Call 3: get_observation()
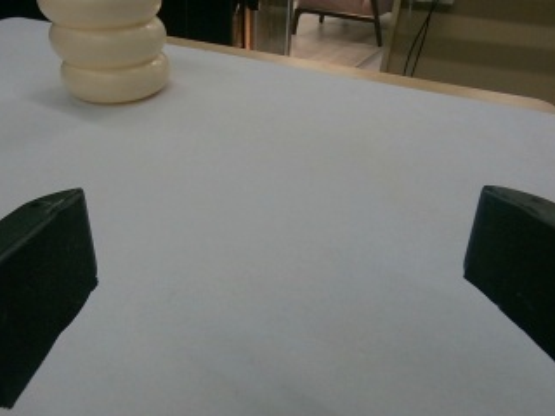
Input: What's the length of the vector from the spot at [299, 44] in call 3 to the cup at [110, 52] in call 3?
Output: Estimated: 123.6 inches.
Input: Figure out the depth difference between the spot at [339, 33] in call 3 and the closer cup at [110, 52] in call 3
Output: I'd say 124.7 inches.
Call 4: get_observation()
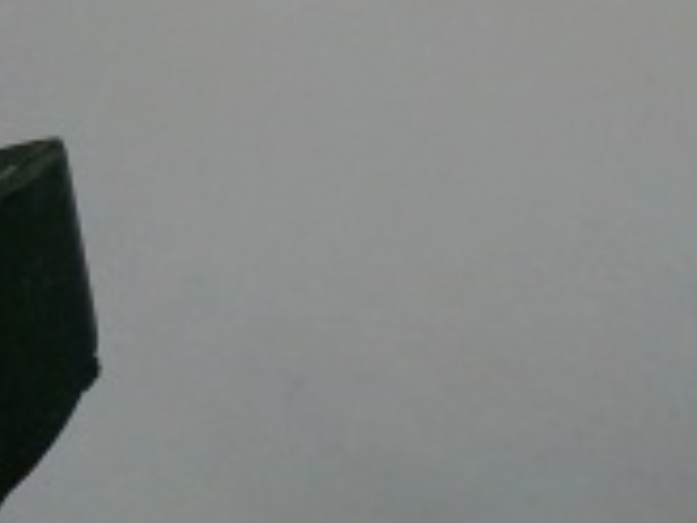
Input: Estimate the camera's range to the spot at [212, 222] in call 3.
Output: I'd say 8.4 inches.
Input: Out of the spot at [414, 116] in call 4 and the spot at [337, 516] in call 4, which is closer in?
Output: The closer one is the spot at [337, 516] in call 4.
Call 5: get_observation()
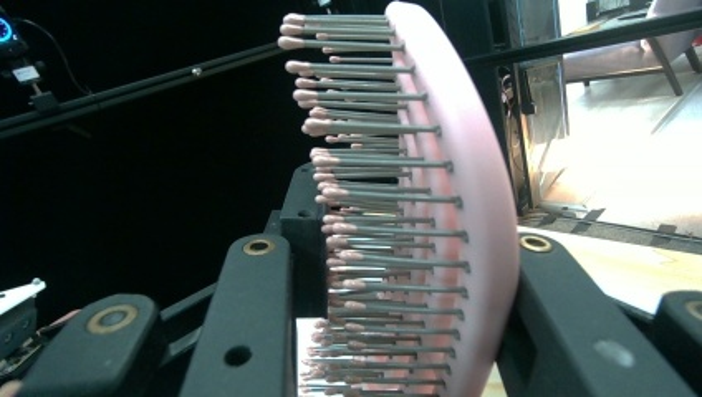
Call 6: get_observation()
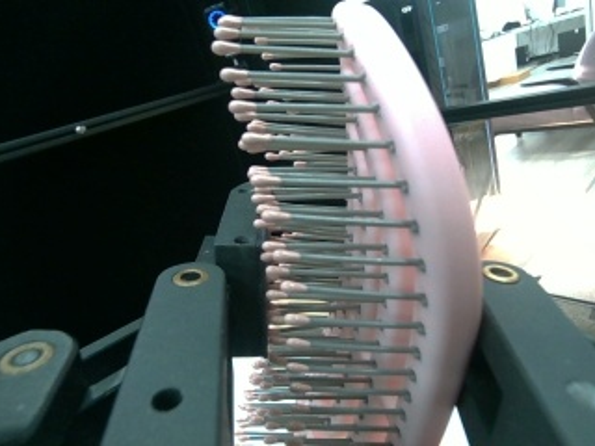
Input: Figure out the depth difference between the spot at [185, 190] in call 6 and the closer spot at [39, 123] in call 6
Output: By about 10.6 inches.
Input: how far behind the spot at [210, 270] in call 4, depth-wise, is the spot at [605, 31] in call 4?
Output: Roughly 2.5 inches.
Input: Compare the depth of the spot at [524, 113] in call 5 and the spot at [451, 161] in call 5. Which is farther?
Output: The spot at [524, 113] in call 5 is the farther one.
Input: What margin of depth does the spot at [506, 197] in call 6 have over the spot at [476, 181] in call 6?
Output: Estimated 25.4 inches.
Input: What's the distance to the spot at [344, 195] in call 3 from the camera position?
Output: Depth: 9.4 inches.
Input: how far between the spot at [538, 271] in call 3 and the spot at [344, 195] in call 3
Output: I get 6.4 inches.
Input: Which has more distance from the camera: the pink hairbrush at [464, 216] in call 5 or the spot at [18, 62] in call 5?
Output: Probably the spot at [18, 62] in call 5.
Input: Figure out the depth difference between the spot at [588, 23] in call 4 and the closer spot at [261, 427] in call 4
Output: Roughly 3.9 inches farther from the camera.
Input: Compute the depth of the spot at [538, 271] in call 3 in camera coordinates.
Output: The depth is 3.0 inches.
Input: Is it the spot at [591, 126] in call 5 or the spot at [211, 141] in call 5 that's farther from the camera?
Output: The spot at [591, 126] in call 5, it's more distant.
